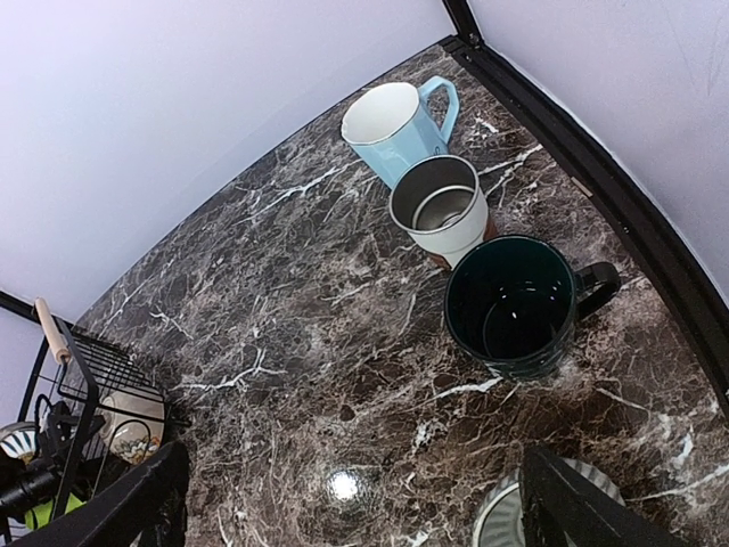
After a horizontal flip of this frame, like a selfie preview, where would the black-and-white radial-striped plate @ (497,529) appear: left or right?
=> Left.
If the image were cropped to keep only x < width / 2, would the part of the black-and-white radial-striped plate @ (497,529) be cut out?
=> Yes.
